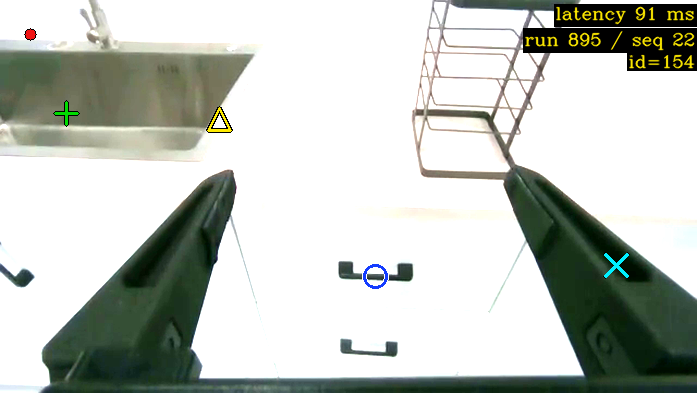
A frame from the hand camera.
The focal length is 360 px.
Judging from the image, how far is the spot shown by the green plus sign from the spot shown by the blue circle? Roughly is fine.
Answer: Approx. 81 centimeters
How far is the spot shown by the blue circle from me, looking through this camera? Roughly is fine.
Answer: Approx. 46 centimeters
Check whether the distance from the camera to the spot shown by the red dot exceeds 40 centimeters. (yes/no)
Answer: Yes
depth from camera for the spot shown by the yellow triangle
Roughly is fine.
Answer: Approx. 52 centimeters
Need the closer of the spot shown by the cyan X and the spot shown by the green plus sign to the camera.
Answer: The spot shown by the cyan X
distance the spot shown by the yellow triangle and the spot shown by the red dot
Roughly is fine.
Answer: Approx. 69 centimeters
